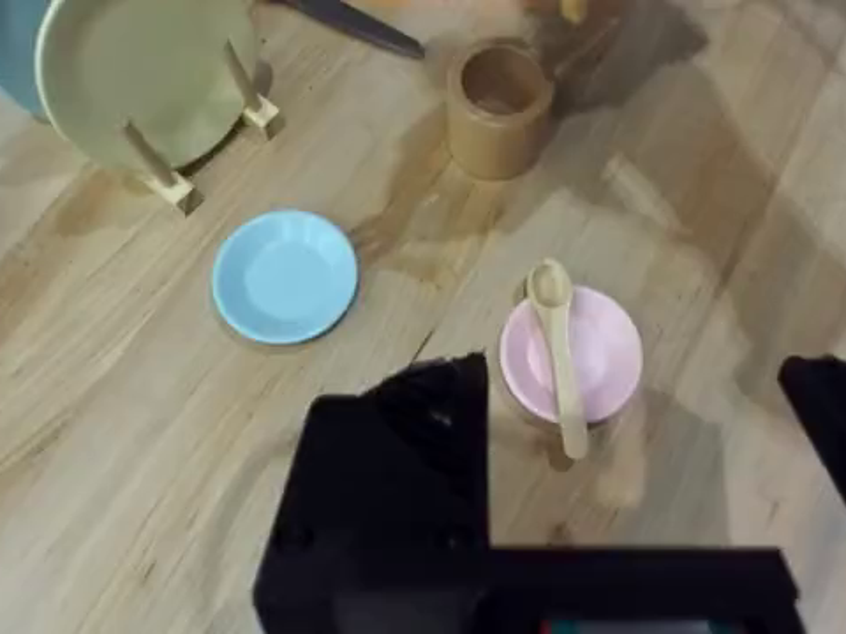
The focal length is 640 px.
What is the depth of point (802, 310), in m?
0.38
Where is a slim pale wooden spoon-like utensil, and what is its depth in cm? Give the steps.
Location: (554, 353)
Edges: (546, 259), (566, 455)
Size in pixels = sqrt((566 - 546)**2 + (455 - 259)**2) = 197 px
Actual size ~ 11.0 cm
Distance = focal length * actual size / size in pixels = 640 * 11.0 / 197 = 35.7 cm
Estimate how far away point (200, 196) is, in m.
0.38
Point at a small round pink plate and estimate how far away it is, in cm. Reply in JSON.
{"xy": [594, 346], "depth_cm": 36.0}
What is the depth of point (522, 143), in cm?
36.2
